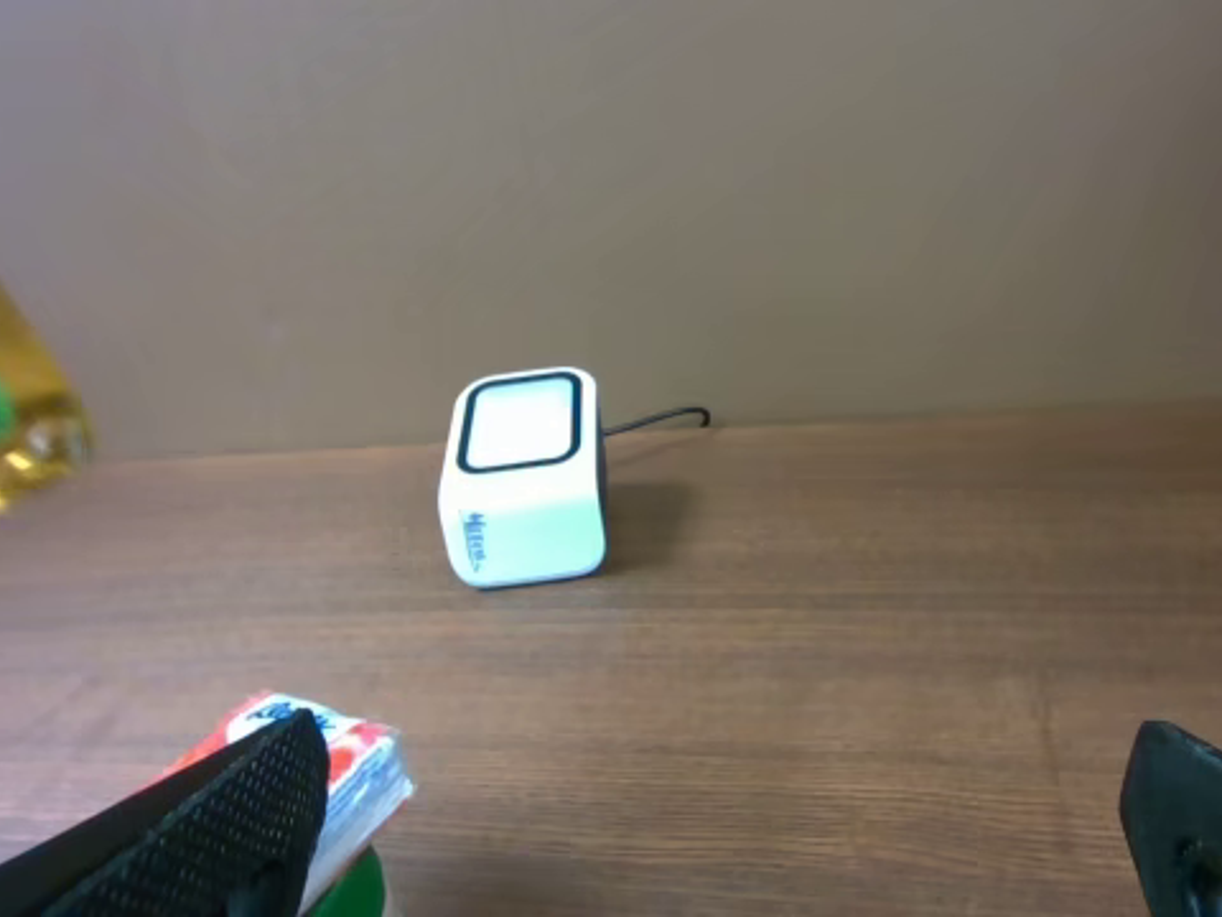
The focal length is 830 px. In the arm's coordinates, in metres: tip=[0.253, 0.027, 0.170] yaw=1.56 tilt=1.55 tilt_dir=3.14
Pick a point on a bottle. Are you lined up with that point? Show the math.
Bottle: at (6, 436)
Going straight down, the gripper lands: below the picture
Offset right in the picture ≈ -0.219 m
Offset up in the picture ≈ 0.151 m
Picture right, in the arm's axes = (cos(yaw), sin(yaw)) = (cos(1.56), sin(1.56)) = (0.011, 1.000)
Picture up, in the arm's axes = (-sin(yaw), cos(yaw)) = (-1.000, 0.011)
Move = offset right × picture right + offset up × picture up = -0.219 × (0.011, 1.000) + 0.151 × (-1.000, 0.011) = (-0.153, -0.217) m
New position = tip + move = (0.253, 0.027) + (-0.153, -0.217) = (0.100, -0.190) m
Distance to move = √((-0.153)² + (-0.217)²) = 0.266 m
Lined up (within 0.02 m)? 0.266 ≥ 0.02, so no
